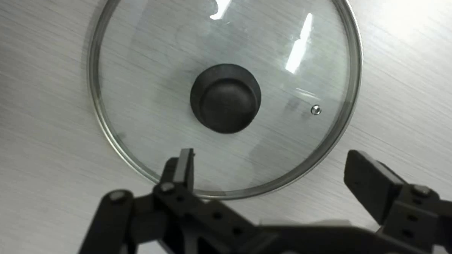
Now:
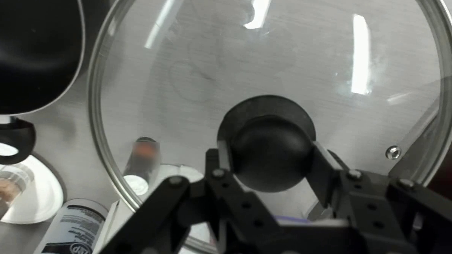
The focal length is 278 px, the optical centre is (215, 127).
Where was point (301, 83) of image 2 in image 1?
hidden
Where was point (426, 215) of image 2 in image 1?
on the gripper
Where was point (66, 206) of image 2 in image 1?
out of view
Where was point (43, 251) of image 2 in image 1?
out of view
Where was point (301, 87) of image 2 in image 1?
hidden
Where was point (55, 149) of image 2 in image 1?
out of view
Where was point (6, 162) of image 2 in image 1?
out of view
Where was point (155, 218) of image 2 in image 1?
on the gripper
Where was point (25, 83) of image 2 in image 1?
out of view
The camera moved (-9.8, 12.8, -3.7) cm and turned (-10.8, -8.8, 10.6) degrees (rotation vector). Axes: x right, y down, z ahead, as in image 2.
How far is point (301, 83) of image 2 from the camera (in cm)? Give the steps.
In image 1: hidden, so can't triangulate
Estimated depth ≈ 39.4 cm
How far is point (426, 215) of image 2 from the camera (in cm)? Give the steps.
In image 1: it moves with the camera, so can't triangulate
Estimated depth ≈ 10.5 cm
